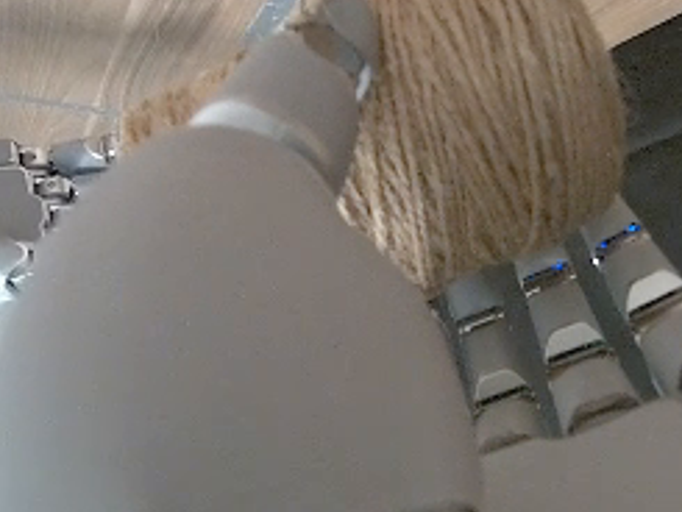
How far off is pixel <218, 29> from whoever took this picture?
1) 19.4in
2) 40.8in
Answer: 1
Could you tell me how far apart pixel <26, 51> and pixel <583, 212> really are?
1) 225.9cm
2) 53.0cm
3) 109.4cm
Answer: 2
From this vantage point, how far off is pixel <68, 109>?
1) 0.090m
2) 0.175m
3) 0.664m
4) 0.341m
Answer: 3
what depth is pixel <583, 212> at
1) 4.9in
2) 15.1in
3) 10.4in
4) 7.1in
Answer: 1
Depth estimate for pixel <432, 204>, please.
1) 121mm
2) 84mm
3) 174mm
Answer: 1
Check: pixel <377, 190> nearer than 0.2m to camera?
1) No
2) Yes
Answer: 2
